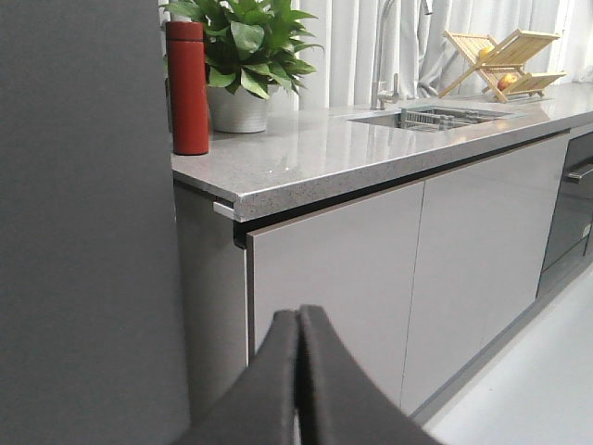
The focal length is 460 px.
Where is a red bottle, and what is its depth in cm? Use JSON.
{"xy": [188, 88], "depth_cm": 85.8}
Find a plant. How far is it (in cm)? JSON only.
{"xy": [246, 47], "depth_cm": 100.7}
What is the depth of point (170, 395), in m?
0.730
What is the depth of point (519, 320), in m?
1.970
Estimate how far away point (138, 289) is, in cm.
65.2
